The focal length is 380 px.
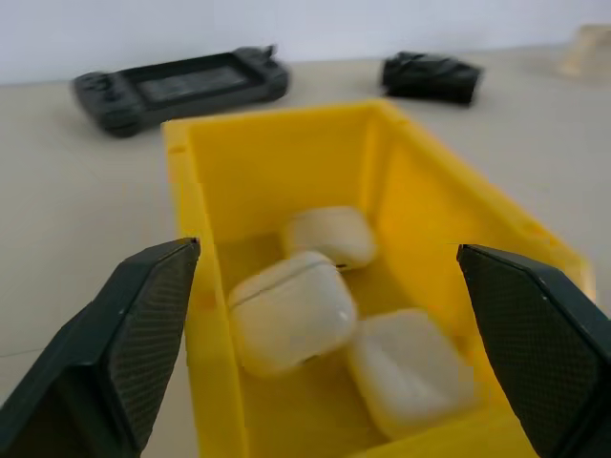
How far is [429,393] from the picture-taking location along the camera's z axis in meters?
0.15

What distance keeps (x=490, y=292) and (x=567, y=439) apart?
32 mm

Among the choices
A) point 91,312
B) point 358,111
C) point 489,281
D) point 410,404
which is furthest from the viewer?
point 358,111

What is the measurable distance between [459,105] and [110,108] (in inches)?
14.98

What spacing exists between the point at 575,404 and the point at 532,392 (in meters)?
0.01

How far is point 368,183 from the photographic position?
24.6 centimetres

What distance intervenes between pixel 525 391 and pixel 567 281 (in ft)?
0.07

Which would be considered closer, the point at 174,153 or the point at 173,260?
the point at 173,260

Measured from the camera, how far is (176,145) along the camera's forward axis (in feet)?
0.62

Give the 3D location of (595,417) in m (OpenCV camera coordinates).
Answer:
(0.045, 0.029, 0.058)

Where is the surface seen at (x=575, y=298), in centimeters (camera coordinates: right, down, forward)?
(4.7, 1.2, 6.5)

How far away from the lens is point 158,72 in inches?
16.71

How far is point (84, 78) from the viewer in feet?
1.33

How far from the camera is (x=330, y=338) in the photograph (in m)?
0.16

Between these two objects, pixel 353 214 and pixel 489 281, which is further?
pixel 353 214

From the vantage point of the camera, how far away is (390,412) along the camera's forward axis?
0.493 feet

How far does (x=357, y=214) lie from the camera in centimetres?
23.4

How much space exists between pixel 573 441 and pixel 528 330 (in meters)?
0.02

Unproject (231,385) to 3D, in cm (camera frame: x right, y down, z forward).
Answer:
(-1.9, 4.1, 10.1)

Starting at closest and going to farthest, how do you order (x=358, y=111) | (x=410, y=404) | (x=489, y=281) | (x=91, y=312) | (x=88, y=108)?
(x=91, y=312), (x=489, y=281), (x=410, y=404), (x=358, y=111), (x=88, y=108)

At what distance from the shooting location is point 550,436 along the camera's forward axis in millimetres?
65

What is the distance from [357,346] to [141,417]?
117 mm

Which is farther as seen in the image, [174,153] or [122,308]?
[174,153]
